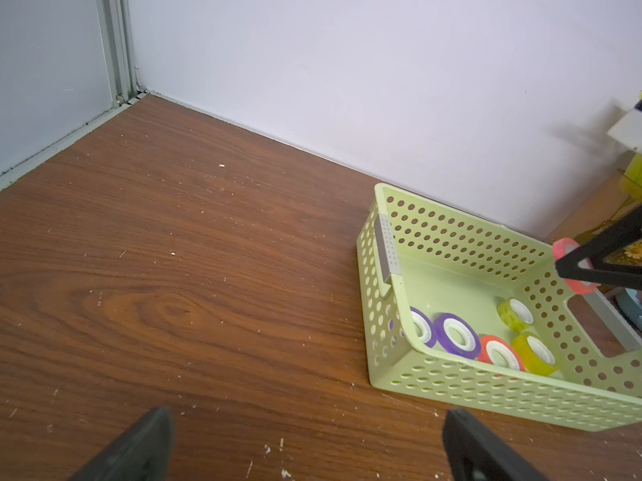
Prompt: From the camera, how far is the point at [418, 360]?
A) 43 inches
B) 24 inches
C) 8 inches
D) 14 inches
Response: C) 8 inches

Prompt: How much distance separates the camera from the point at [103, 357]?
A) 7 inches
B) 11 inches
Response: A) 7 inches

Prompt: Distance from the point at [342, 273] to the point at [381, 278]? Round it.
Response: 3 inches.

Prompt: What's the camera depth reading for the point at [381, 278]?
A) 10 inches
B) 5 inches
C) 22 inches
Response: A) 10 inches

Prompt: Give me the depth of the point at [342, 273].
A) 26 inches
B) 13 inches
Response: B) 13 inches

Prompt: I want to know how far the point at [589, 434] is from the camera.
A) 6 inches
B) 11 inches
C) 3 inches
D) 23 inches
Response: B) 11 inches

